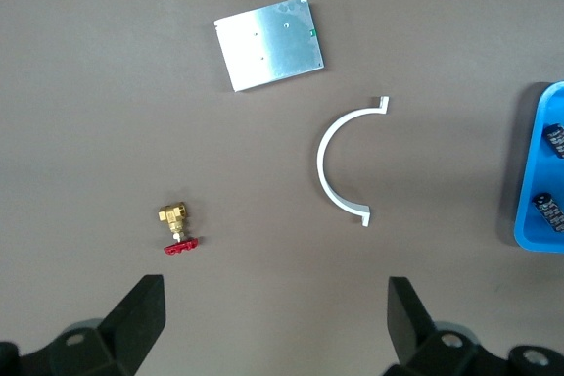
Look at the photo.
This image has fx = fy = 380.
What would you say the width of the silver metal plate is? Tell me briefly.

Approximately 0.132 m.

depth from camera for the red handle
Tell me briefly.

Depth: 0.581 m.

